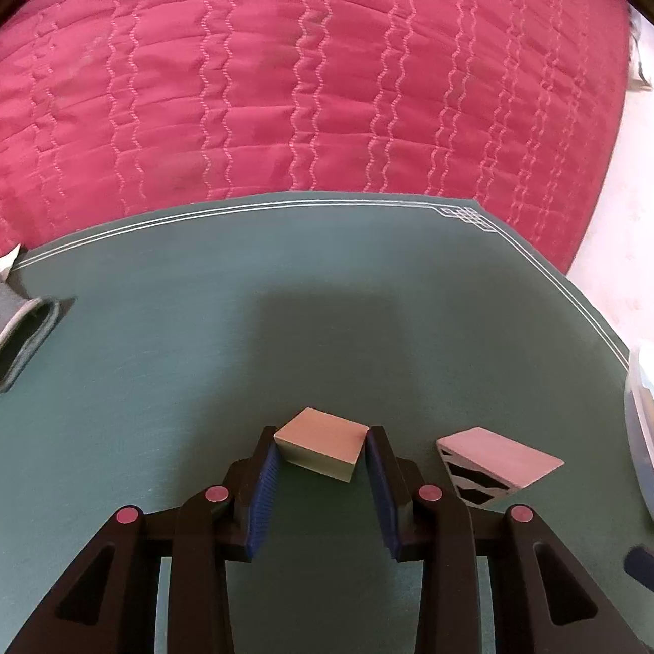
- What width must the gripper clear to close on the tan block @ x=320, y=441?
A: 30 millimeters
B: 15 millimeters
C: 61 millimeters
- A
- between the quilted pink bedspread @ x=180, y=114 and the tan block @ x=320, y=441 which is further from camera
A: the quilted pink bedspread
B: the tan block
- A
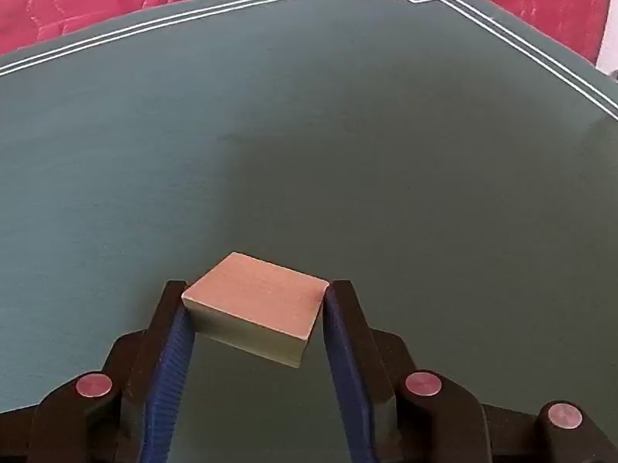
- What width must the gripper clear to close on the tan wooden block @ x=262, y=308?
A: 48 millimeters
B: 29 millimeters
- B
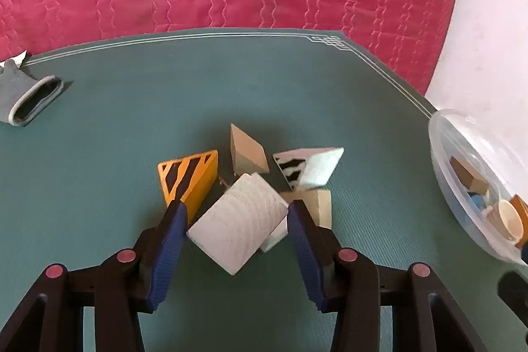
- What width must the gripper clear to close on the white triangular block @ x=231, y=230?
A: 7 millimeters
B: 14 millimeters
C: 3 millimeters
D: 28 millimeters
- D
